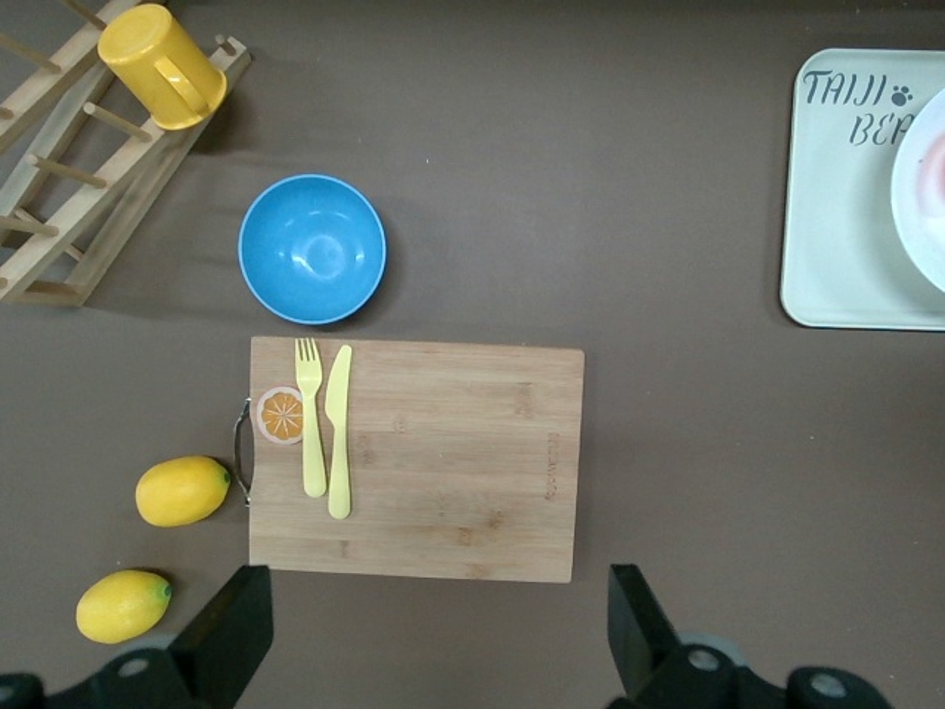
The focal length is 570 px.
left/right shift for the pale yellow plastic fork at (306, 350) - Left: 158 millimeters.
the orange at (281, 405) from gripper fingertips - 440 millimeters.
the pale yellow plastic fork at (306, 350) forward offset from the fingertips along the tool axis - 399 millimeters.
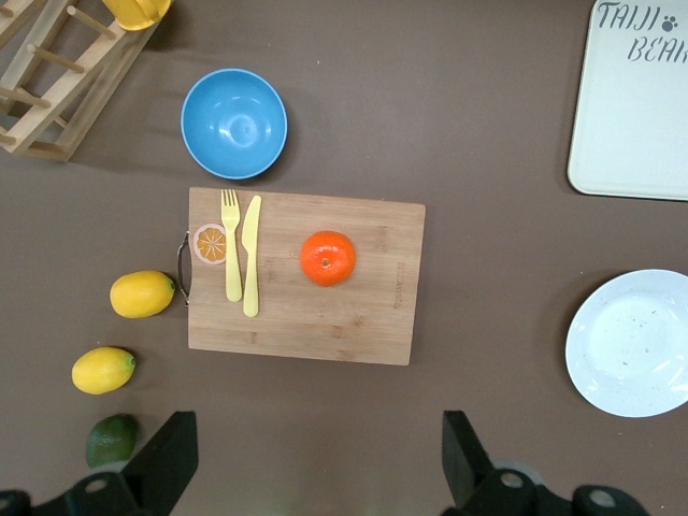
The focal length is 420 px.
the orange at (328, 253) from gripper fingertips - 378 millimeters.
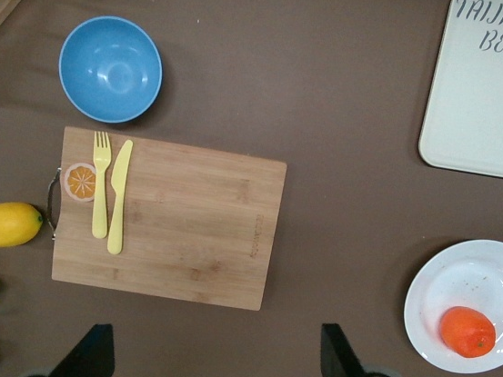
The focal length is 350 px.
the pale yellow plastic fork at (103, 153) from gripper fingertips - 413 millimeters.
